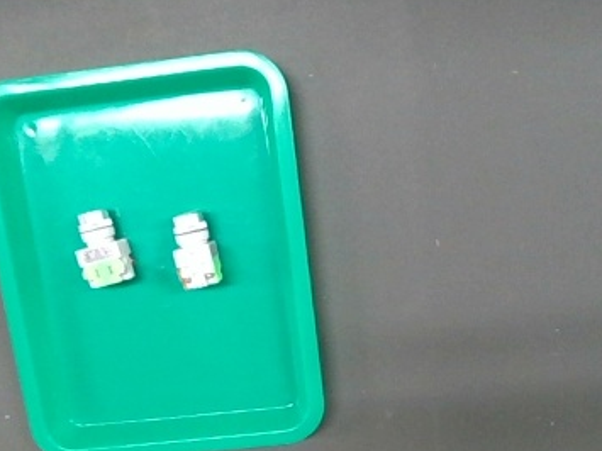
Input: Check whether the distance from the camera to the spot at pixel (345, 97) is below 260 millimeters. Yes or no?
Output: no
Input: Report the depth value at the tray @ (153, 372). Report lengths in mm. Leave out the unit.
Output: 589
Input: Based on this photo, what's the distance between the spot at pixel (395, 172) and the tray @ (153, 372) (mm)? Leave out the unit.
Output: 280
